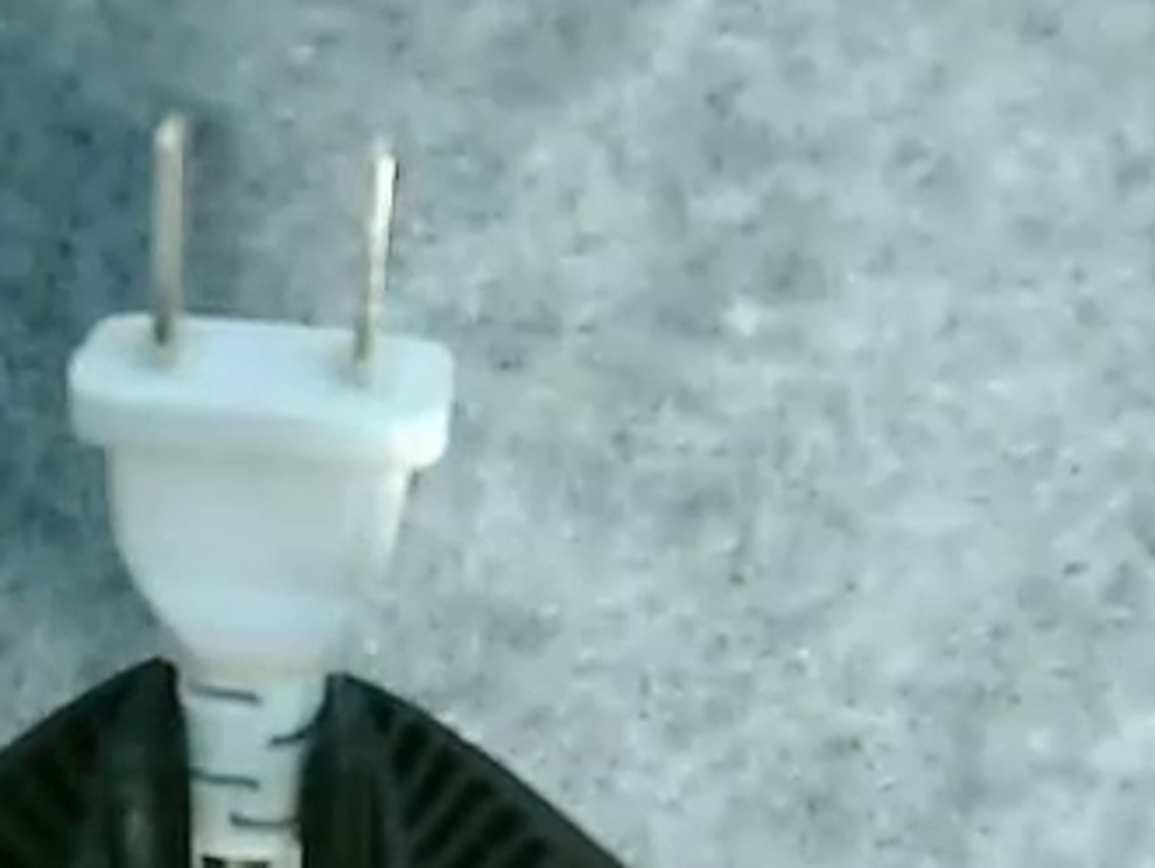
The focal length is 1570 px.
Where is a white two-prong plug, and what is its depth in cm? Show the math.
Pixel: (264, 446)
Edges: (75, 421), (393, 540)
Size in pixels = √((393 − 75)² + (540 − 421)²) = 340 px
Actual size ≈ 2.4 cm
Depth = focal length × actual size ÷ size in pixels = 1570 × 2.4 ÷ 340 = 11.1 cm
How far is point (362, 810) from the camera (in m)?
0.117
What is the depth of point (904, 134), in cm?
14.8
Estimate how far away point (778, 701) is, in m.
0.151
